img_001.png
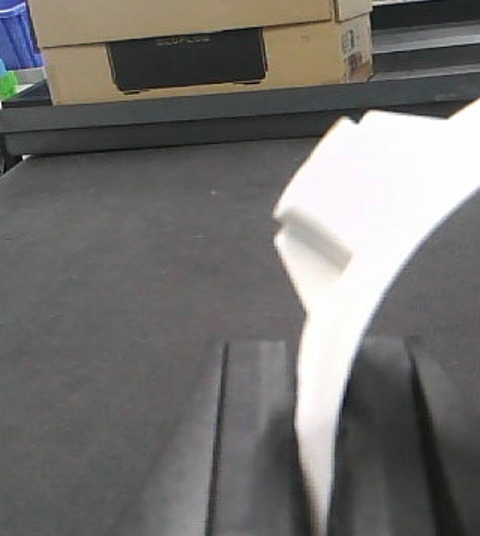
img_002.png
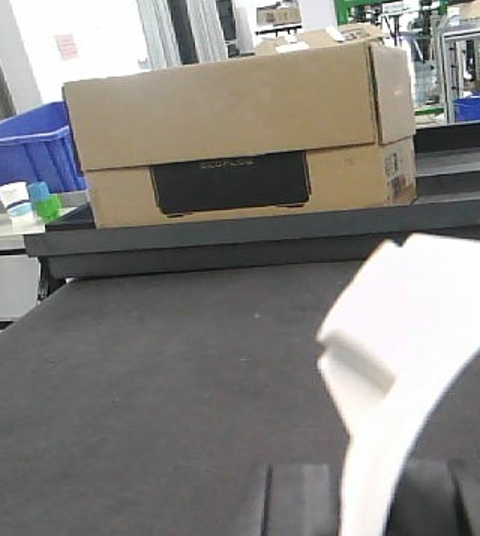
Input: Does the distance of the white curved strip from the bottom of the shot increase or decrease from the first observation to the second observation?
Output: Decrease.
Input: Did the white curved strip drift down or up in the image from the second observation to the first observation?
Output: Up.
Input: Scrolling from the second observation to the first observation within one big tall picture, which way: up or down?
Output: Down.
